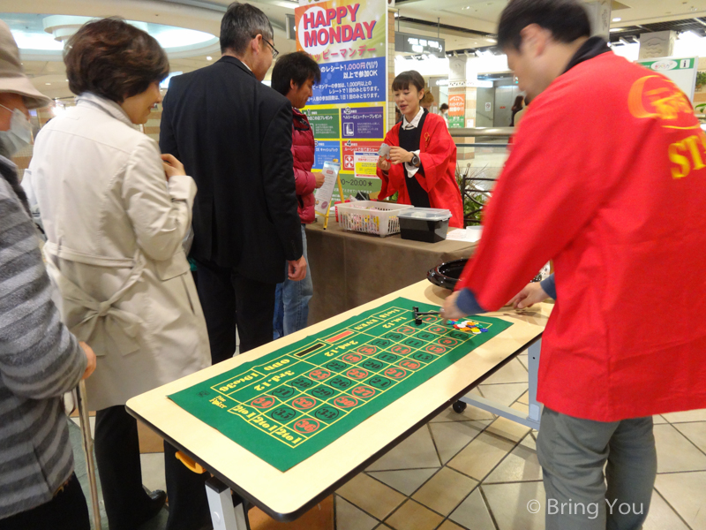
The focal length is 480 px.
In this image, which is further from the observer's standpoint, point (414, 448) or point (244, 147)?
point (414, 448)

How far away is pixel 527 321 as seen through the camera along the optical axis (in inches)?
64.6

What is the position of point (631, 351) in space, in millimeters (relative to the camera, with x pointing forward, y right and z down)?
(959, 552, 171)

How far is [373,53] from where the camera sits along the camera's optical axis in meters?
3.78

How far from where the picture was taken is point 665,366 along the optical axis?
1004 millimetres

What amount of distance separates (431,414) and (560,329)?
1.13ft

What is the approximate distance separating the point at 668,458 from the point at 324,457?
196 centimetres

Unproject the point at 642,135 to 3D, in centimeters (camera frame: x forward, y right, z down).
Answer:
(88, 53, -24)

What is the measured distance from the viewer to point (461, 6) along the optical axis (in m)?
9.32

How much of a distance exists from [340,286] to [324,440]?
6.52 feet

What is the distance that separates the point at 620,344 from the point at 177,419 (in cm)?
96

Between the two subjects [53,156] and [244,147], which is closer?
[53,156]

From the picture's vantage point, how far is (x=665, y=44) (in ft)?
38.1

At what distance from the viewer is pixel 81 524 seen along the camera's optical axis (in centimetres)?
106

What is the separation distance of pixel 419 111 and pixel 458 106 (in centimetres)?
1316

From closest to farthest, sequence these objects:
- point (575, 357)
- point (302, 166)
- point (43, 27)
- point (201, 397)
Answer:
point (575, 357) → point (201, 397) → point (302, 166) → point (43, 27)

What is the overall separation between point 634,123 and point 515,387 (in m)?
2.21

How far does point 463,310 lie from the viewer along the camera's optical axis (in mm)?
1159

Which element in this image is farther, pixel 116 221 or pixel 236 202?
pixel 236 202

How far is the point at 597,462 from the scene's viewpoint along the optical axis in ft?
3.50

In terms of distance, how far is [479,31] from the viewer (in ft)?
39.2

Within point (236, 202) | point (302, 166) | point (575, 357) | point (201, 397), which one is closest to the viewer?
point (575, 357)

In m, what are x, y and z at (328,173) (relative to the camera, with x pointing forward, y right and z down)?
(2.71, -0.14, -0.51)
